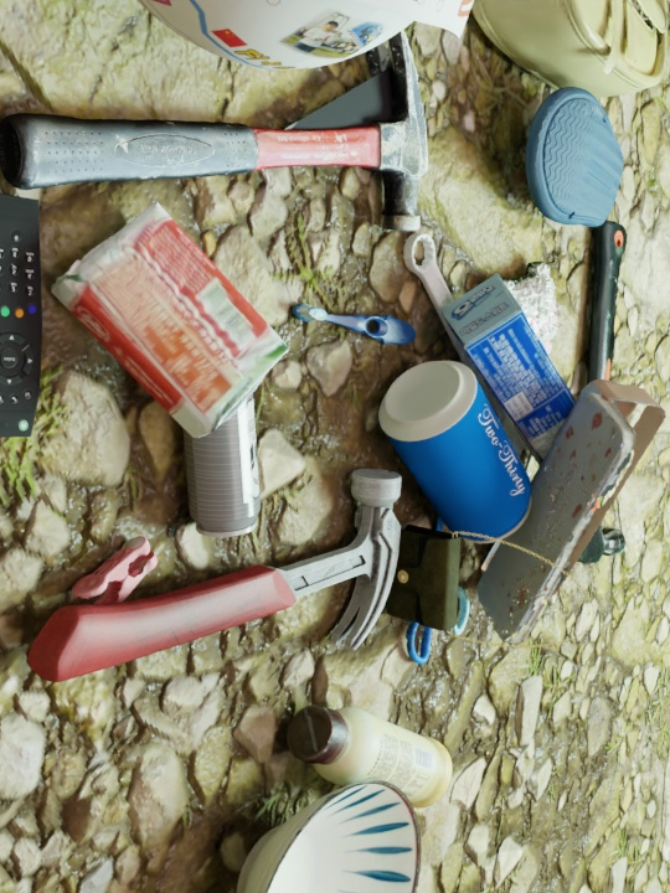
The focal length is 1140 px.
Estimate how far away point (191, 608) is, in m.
0.712
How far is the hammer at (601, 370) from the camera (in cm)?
110.4
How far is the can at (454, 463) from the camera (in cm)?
88.2
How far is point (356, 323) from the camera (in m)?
0.808
